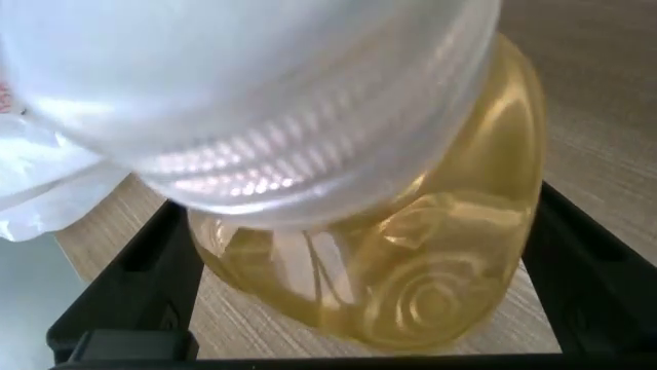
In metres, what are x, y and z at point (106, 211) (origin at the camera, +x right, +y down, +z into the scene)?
(-0.181, 0.023, 0.270)

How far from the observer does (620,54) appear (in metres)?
0.20

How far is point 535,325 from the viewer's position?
155mm

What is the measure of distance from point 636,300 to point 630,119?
163 mm

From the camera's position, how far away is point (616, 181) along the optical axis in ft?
0.55

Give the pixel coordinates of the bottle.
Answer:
(411, 257)

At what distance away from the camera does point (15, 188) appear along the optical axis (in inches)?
10.33

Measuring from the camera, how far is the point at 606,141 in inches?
7.01

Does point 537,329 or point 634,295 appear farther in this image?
point 537,329

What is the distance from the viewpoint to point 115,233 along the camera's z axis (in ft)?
0.85

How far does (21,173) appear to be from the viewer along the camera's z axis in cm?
25.1

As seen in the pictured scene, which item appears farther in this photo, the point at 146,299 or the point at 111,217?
the point at 111,217

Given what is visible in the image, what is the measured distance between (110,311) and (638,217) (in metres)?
0.21

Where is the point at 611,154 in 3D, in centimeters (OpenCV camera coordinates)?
(14.8, -1.5, 17.4)

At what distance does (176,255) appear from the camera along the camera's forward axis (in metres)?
0.08

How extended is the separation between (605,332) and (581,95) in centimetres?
17.3

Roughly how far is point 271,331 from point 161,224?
12.9cm

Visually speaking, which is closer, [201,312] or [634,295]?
[634,295]
